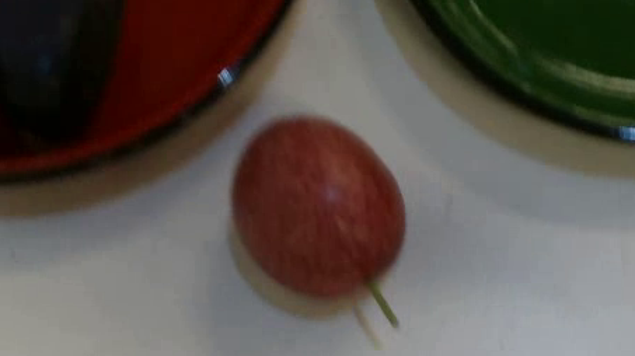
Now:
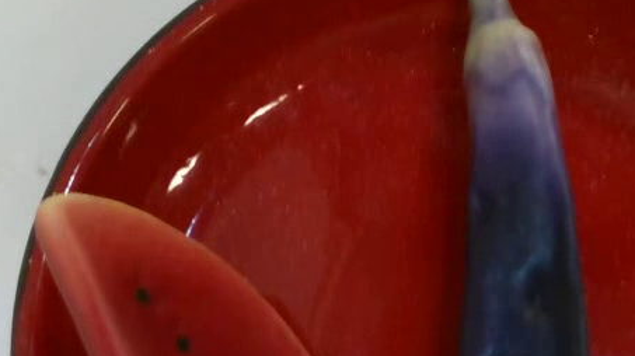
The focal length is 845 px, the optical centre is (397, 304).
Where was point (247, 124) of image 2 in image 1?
out of view
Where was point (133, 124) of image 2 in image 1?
out of view
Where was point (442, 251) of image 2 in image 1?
out of view
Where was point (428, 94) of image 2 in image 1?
out of view
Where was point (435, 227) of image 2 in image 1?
out of view
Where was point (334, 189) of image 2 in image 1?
out of view
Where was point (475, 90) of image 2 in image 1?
out of view
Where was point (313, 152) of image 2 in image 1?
out of view
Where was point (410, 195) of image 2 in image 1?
out of view
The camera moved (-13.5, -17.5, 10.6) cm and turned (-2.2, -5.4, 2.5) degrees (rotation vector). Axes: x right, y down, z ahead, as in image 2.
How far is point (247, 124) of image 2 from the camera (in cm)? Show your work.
Match in image 1: out of view, so can't triangulate
Estimated depth ≈ 27.7 cm
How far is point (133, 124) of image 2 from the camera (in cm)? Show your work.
Match in image 1: out of view, so can't triangulate
Estimated depth ≈ 25.8 cm
